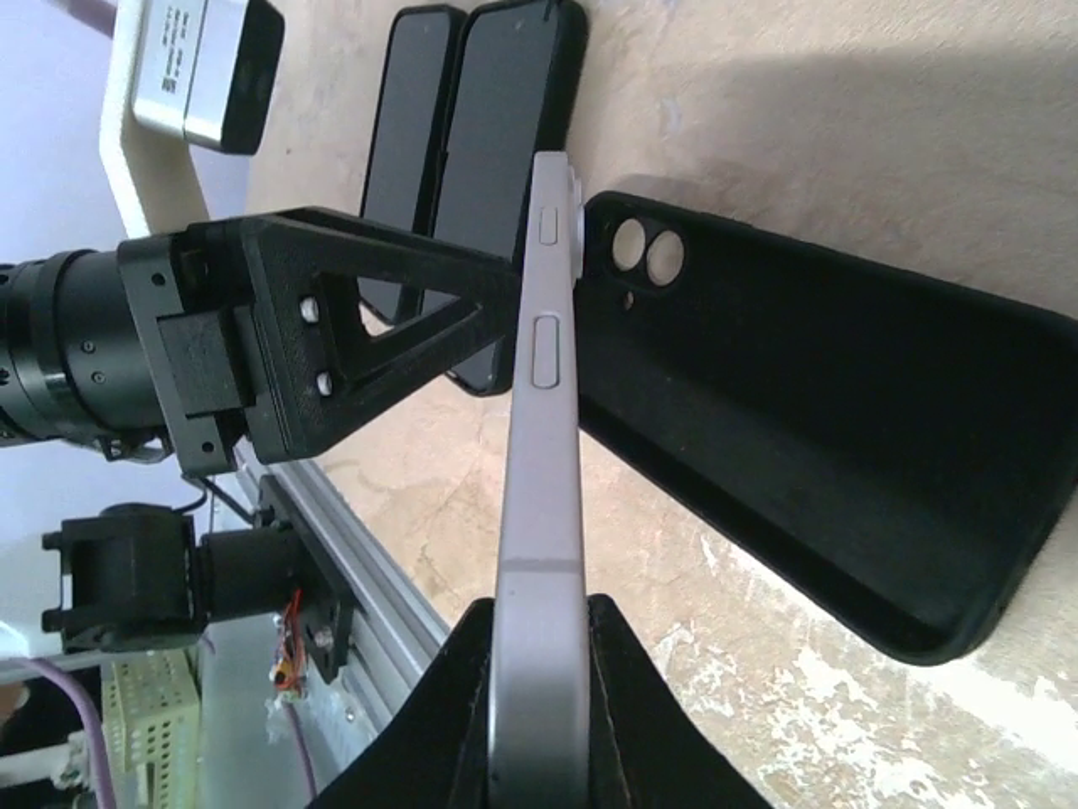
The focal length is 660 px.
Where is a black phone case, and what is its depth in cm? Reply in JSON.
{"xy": [866, 420], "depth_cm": 15.0}
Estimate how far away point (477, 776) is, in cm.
6.2
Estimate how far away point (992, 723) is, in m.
0.133
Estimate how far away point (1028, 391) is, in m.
0.125
